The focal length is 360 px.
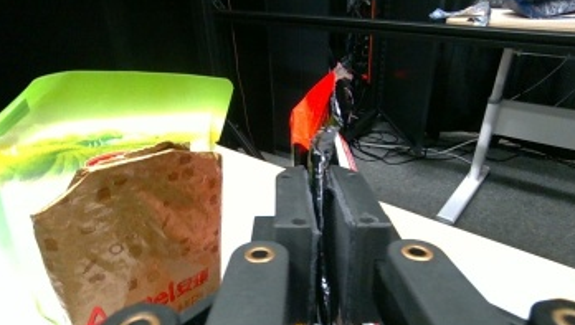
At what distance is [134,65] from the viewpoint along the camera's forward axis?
130.4 centimetres

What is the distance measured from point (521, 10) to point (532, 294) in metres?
0.961

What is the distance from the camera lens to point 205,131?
0.271m

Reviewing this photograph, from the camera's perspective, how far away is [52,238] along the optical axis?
148mm

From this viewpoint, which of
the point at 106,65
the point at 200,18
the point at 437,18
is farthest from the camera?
the point at 200,18

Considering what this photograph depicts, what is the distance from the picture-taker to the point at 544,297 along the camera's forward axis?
321 mm

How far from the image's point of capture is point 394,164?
1778 millimetres

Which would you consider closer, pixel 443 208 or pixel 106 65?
pixel 106 65

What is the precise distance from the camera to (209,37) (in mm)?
1344

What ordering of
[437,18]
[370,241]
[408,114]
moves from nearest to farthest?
[370,241] < [437,18] < [408,114]

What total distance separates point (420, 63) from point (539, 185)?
75.6 cm

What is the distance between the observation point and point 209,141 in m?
0.273

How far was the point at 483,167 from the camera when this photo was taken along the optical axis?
1662 millimetres

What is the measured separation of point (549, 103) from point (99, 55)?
183.2cm

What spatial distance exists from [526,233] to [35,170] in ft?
5.060

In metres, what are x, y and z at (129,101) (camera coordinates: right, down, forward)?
(-0.105, -0.041, 0.238)

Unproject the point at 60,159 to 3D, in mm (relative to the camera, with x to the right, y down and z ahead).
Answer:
(-142, -2, 223)

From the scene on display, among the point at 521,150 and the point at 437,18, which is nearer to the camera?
the point at 437,18

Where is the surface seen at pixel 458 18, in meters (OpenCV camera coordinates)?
(0.490, -0.411, 1.036)

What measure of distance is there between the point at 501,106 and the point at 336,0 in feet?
2.691

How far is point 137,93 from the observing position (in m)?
0.238

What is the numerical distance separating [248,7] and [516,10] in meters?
0.940
